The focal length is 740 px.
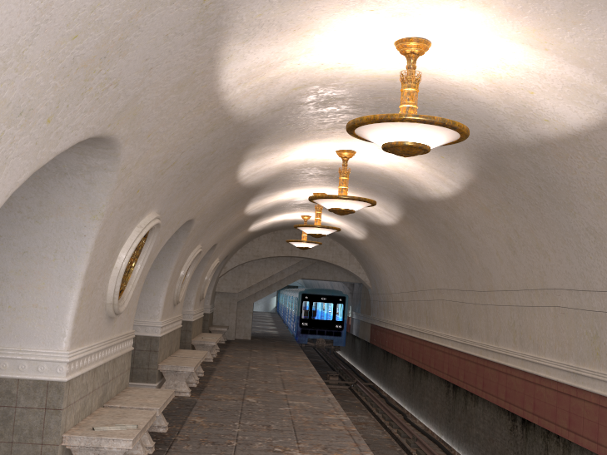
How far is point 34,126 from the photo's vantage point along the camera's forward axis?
3828 millimetres

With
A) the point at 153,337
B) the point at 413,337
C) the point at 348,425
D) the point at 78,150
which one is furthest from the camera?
the point at 413,337

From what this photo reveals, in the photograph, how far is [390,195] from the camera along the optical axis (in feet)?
44.6

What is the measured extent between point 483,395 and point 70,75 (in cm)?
1054

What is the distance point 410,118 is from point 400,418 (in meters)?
13.7

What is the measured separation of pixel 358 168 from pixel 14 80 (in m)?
9.18

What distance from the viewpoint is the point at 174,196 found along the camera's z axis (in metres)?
8.53

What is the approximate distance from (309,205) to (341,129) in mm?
8680

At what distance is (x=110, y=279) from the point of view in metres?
7.54

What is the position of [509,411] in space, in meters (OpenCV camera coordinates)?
(3.26, 2.91, 11.60)

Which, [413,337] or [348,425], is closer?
[348,425]

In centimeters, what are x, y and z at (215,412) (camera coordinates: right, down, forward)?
(-132, 277, 1099)

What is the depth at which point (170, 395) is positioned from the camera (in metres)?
9.09

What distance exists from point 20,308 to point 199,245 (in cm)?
764

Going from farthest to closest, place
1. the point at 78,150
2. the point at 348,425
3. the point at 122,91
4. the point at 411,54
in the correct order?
the point at 348,425 > the point at 411,54 > the point at 78,150 > the point at 122,91

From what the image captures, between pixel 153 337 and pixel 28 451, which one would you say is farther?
pixel 153 337

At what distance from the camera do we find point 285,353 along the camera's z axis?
22496 mm

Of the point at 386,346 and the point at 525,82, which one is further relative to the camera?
the point at 386,346

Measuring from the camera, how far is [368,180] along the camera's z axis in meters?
13.1

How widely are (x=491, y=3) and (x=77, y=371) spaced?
473 cm

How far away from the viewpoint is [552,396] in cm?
975

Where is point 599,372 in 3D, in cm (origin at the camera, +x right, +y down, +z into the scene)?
(339, 166, 840)

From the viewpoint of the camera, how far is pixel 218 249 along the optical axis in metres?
18.4
